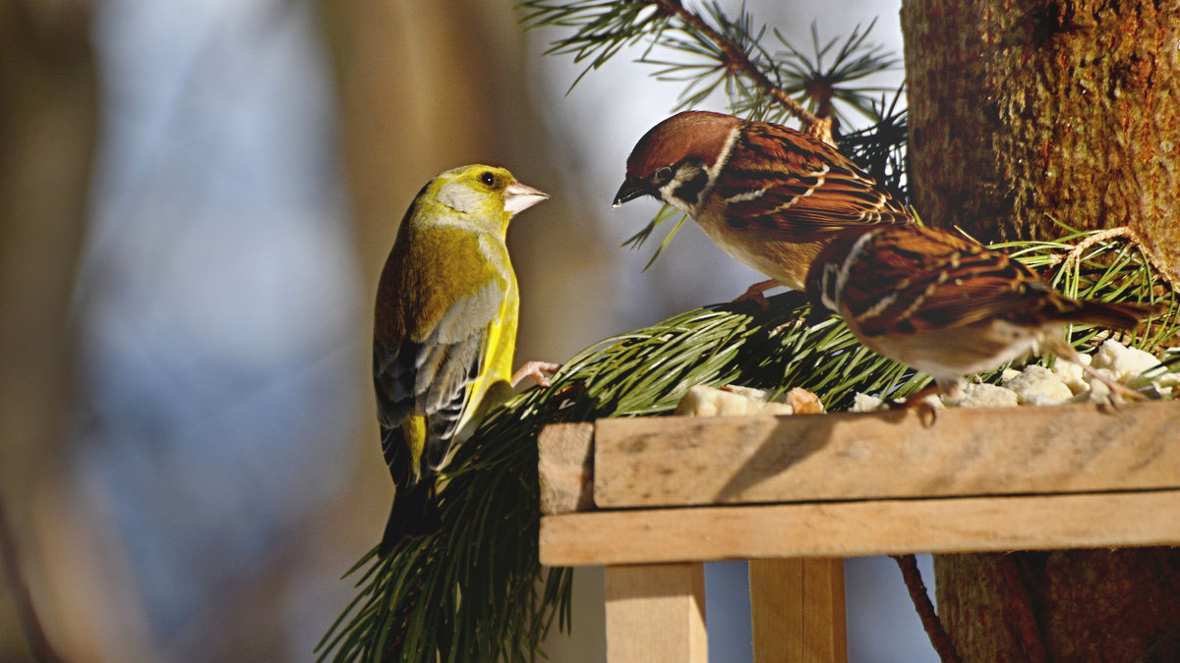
Is the breadth of the brown sparrow at [949, 303] smaller than 2 centimetres? Reply YES or NO.
NO.

